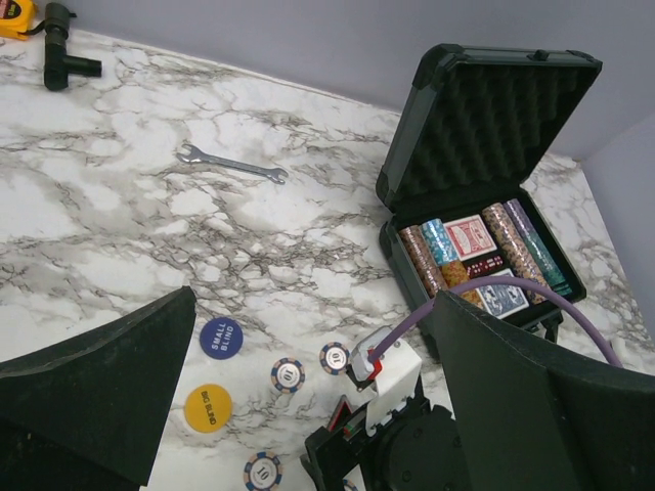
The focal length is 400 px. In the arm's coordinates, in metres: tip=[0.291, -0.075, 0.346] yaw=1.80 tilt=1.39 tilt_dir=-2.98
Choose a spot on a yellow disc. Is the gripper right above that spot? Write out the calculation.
Yellow disc: at (208, 409)
Where the gripper would land: (205, 409)
Error right in the picture: about 0.003 m
Error up in the picture: about -0.001 m
Picture right, in the arm's axes = (cos(yaw), sin(yaw)) = (cos(1.80), sin(1.80)) = (-0.227, 0.974)
Picture up, in the arm's axes = (-sin(yaw), cos(yaw)) = (-0.974, -0.227)
Move = error right * picture right + error up * picture up = 0.003 * (-0.227, 0.974) + (-0.001) * (-0.974, -0.227) = (0.000, 0.003) m
Goal = tip + move = (0.291, -0.075) + (0.000, 0.003) = (0.291, -0.072) m
Length of the move = sqrt(0.000^2 + 0.003^2) = 0.003 m
Lined up (within 0.02 m)? 0.003 < 0.02, so yes
